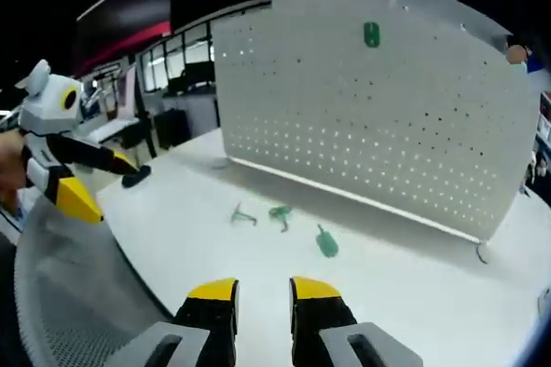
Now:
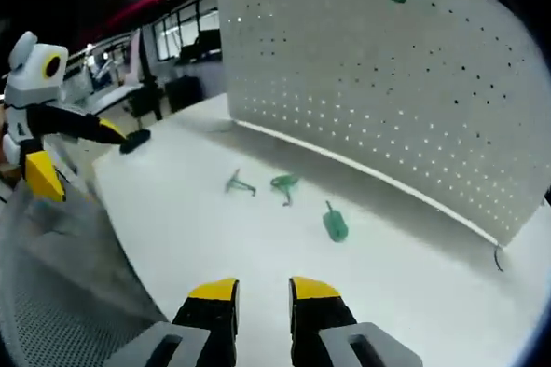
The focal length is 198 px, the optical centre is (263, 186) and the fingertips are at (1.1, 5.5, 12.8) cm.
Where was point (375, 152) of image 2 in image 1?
[356, 179]
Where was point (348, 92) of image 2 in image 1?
[331, 128]
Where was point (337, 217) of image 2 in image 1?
[328, 237]
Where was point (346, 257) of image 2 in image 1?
[338, 270]
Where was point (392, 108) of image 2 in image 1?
[368, 141]
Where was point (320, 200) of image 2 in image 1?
[312, 224]
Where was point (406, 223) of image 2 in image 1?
[394, 238]
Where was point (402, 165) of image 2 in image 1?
[380, 188]
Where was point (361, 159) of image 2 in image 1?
[345, 188]
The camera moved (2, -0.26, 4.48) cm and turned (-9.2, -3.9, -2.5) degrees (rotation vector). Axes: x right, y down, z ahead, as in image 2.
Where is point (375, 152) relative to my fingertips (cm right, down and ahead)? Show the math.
Match in image 1: (356, 179)
Lens distortion: too large to triangulate
Estimated depth: about 28.5 cm
Right of the camera: about 18.3 cm
Down from the camera: about -5.6 cm
Offset = (right, down, depth) - fingertips = (18.3, -5.6, 28.5) - (1.1, 5.5, 12.8) = (17.2, -11.1, 15.7) cm
Would closing now pinch that exact spot? no
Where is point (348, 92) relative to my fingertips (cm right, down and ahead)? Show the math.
Match in image 1: (331, 128)
Lens distortion: too large to triangulate
Estimated depth: about 25.9 cm
Right of the camera: about 12.9 cm
Down from the camera: about -14.4 cm
Offset = (right, down, depth) - fingertips = (12.9, -14.4, 25.9) - (1.1, 5.5, 12.8) = (11.8, -19.9, 13.1) cm
Would closing now pinch that exact spot? no
